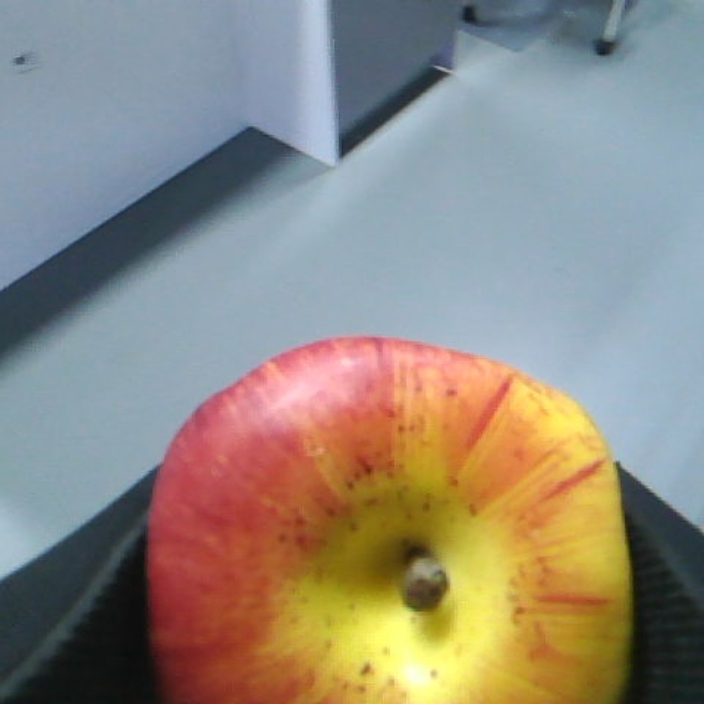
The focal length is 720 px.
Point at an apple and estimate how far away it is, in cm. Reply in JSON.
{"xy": [387, 519], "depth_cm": 9.3}
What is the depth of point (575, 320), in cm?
165.2
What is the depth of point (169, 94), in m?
1.80
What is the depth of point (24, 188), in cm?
157.8
